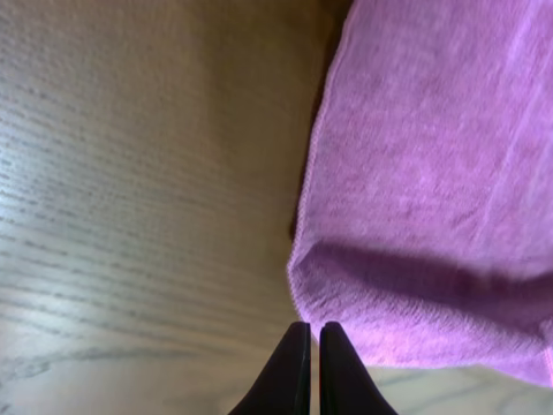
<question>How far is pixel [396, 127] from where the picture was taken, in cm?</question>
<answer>19.1 cm</answer>
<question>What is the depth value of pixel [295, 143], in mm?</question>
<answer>184 mm</answer>
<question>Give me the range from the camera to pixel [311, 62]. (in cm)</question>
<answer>17.0 cm</answer>
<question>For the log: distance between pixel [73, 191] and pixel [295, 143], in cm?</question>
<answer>9.9 cm</answer>
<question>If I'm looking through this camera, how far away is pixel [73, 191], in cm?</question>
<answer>16.2 cm</answer>
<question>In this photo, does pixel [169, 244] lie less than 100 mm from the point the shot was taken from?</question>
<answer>No</answer>
